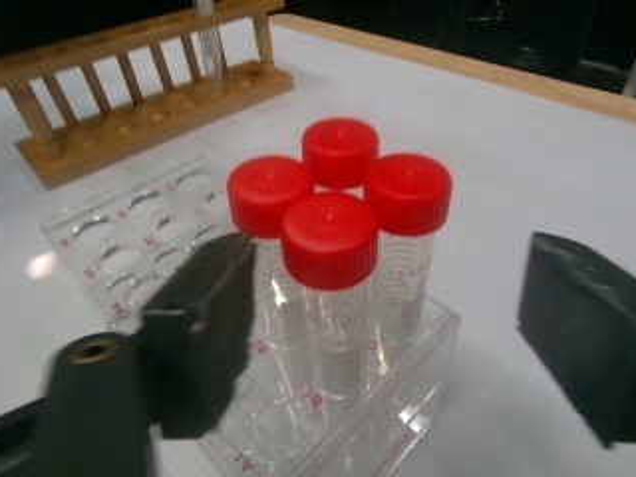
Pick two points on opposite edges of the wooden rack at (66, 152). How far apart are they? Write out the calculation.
Real size ≈ 21.6 cm
Opposite edges: (26, 122), (270, 59)
Size in the image = √((270 - 26)² + (122 - 59)²) = 252 px
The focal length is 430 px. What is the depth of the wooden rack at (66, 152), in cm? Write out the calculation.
Depth = focal length · real size / size in the image = 430 · 21.6 / 252 = 36.9 cm
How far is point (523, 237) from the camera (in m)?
0.268
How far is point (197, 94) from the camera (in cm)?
40.5
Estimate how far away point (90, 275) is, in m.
0.160
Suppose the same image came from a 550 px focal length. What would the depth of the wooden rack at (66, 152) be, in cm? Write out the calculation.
Depth = focal length · real size / size in the image = 550 · 21.6 / 252 = 47.1 cm
